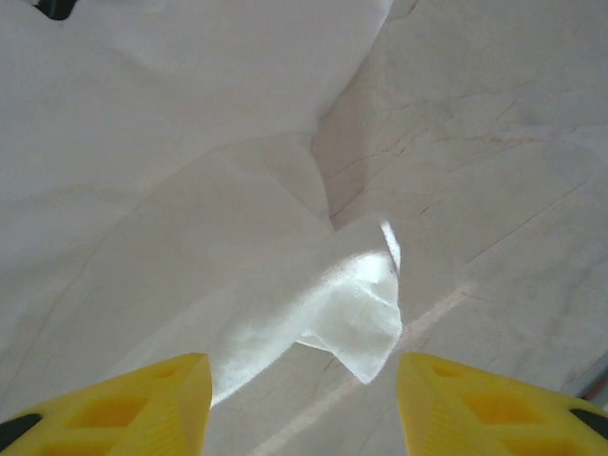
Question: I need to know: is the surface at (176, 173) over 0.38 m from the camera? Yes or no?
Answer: No

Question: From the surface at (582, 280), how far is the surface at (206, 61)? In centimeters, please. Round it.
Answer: Approximately 25 cm

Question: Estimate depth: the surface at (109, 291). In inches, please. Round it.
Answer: Approximately 7 in

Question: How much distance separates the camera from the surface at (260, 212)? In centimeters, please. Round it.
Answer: Approximately 19 cm

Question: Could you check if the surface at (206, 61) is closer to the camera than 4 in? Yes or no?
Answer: No

